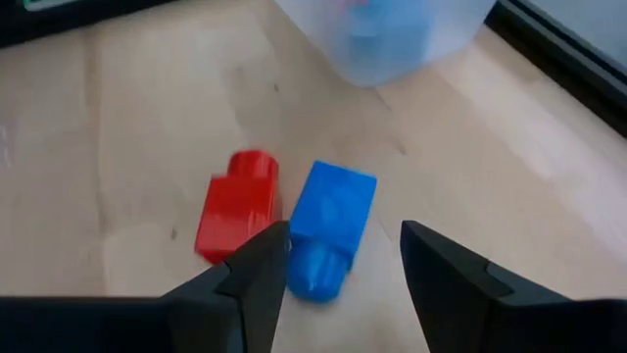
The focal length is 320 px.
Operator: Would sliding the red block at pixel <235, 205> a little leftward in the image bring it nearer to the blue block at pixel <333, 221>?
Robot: No
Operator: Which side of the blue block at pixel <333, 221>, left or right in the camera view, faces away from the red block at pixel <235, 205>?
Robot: Right
